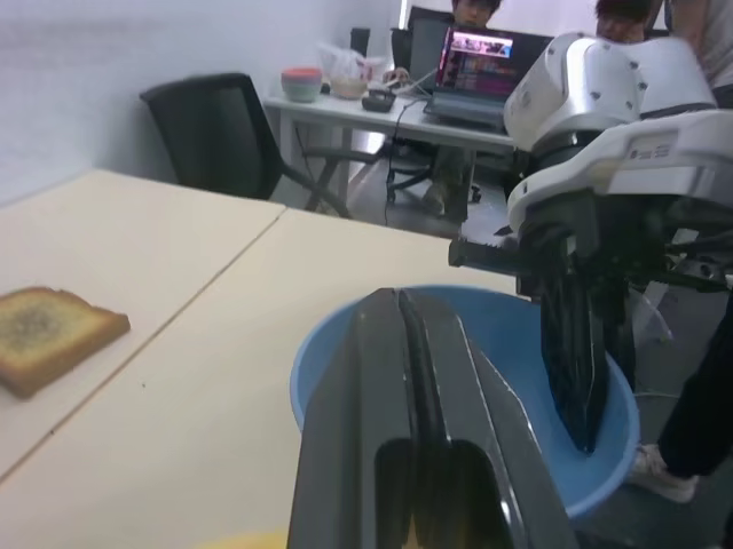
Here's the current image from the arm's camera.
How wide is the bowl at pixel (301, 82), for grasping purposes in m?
About 0.10 metres, judging by the image.
